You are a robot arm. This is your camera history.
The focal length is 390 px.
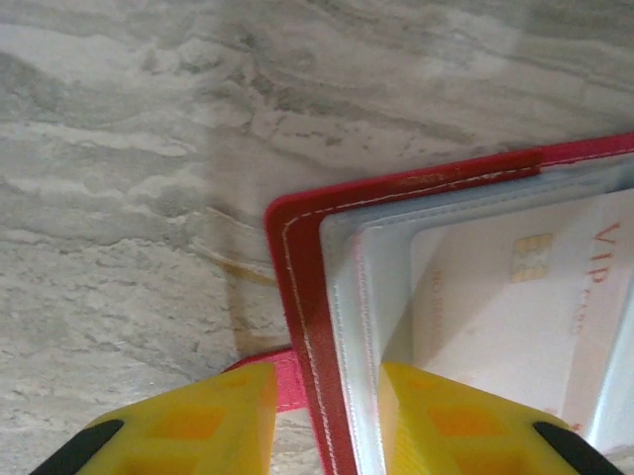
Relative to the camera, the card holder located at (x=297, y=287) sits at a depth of 9 centimeters.
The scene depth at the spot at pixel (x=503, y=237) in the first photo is 8 centimeters.
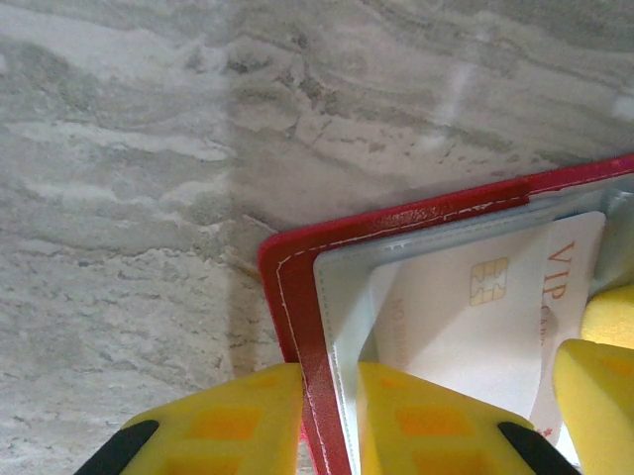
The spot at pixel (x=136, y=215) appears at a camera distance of 7 centimeters.
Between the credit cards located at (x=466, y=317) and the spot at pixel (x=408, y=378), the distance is 2 centimeters.
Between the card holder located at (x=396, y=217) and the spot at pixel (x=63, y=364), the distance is 8 centimeters.
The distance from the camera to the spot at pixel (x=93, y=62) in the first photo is 6 centimeters.
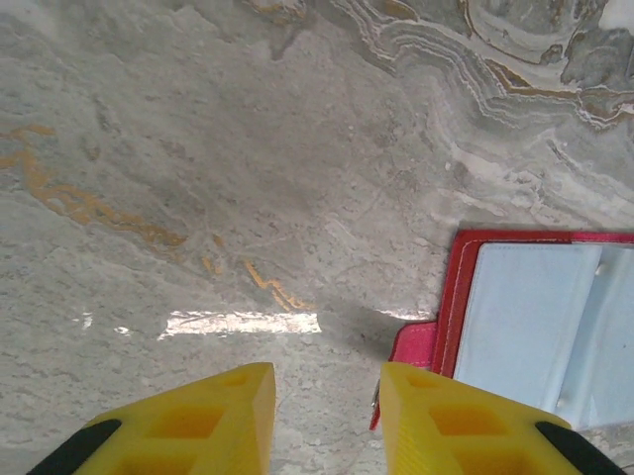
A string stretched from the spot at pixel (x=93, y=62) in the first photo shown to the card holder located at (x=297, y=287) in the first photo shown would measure 6 centimeters.
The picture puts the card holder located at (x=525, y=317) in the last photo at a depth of 17 centimeters.
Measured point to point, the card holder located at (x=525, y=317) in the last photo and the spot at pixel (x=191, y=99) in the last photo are 16 centimeters apart.
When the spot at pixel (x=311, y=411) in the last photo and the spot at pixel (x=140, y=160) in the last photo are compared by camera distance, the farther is the spot at pixel (x=311, y=411) in the last photo.
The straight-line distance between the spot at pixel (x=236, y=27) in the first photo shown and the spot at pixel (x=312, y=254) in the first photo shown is 4 centimeters.
